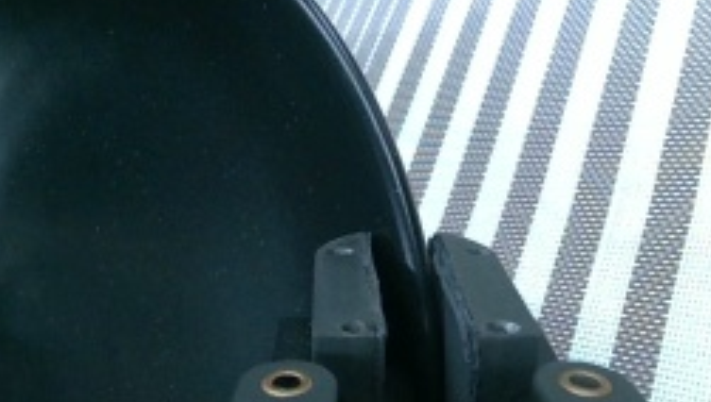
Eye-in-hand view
[INFO] closer to viewer pixel x=689, y=321 vs pixel x=330, y=80: pixel x=330, y=80
[INFO] nearest pick (pixel x=270, y=103, pixel x=508, y=346): pixel x=508, y=346
[INFO] pixel x=26, y=349 distance from lens: 19.8 centimetres
[INFO] measured depth of pixel x=256, y=193: 14.9 centimetres
[INFO] 3D distance between pixel x=508, y=346 and pixel x=236, y=213: 9.8 centimetres
[INFO] distance camera to pixel x=236, y=213: 15.7 centimetres
